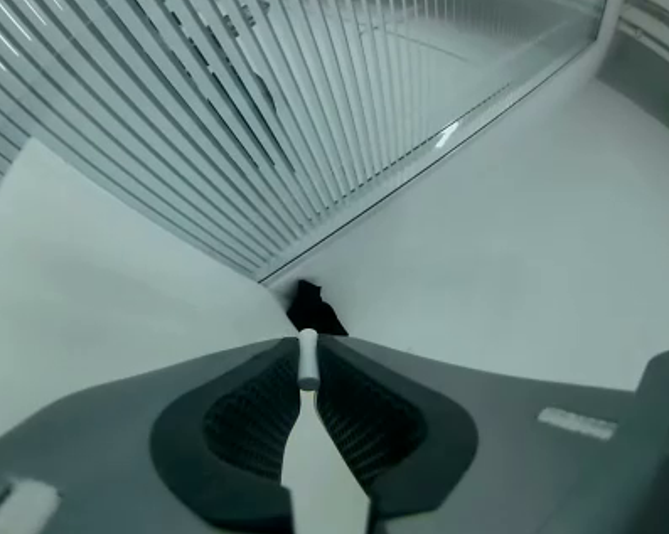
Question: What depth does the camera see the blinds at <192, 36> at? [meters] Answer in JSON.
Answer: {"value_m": 0.164}

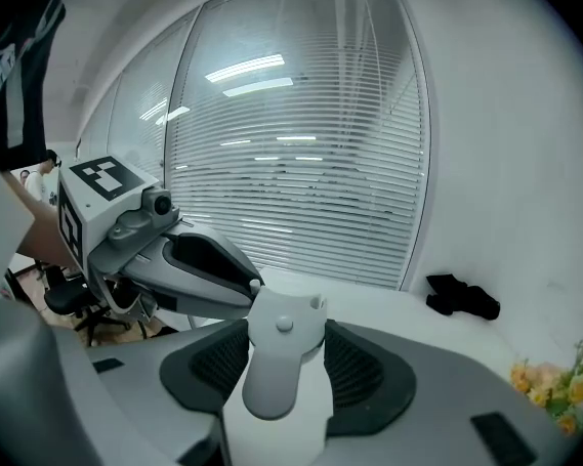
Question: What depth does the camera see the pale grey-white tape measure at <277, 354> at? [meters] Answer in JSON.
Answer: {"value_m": 0.074}

